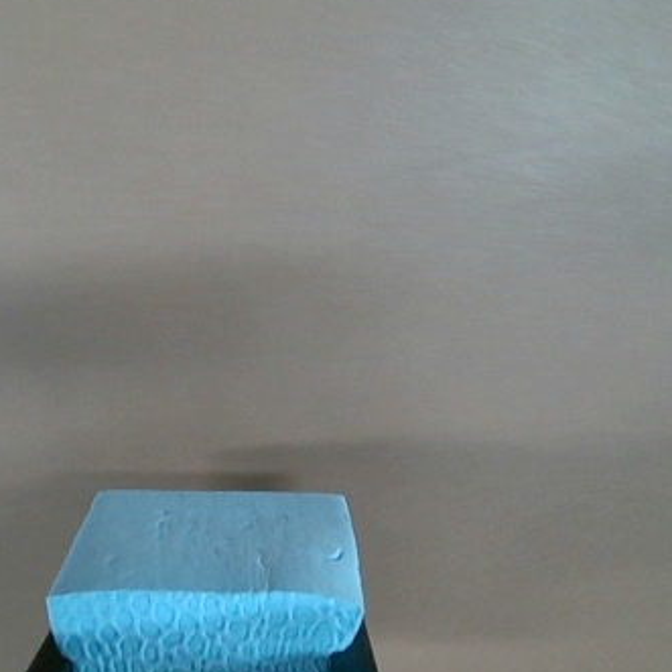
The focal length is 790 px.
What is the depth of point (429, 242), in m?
0.212
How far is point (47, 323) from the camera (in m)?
0.220
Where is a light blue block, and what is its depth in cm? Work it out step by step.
Location: (204, 608)
Endpoints: (76, 668), (325, 668)
Span in pixels = 325 - 76 = 249 px
True span: about 4.4 cm
Depth = focal length * true span / span in pixels = 790 * 4.4 / 249 = 14.0 cm
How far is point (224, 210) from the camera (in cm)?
21.3
